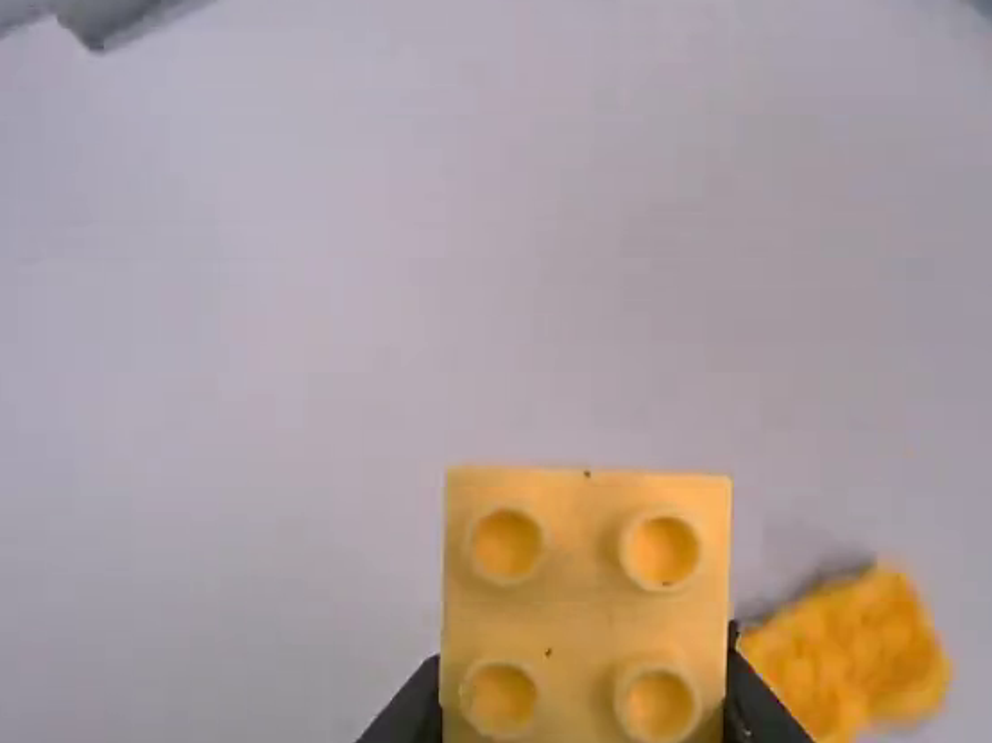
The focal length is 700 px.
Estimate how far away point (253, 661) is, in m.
0.251
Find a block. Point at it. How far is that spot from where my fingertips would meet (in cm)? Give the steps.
Where the fingertips would meet: pixel (581, 690), depth ≈ 9.5 cm
Block: pixel (588, 577), depth ≈ 8.0 cm
Ahead = object depth - fingertip depth = 8.0 - 9.5 = -1.5 cm
Right of the fingertips ≈ 0.1 cm
Down from the fingertips ≈ -1.8 cm
Straight-line distance = sqrt(ahead^2 + right^2 + down^2) = sqrt((-1.5)^2 + 0.1^2 + (-1.8)^2) = 2.3 cm
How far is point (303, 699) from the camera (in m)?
0.251
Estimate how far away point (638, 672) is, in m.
0.078
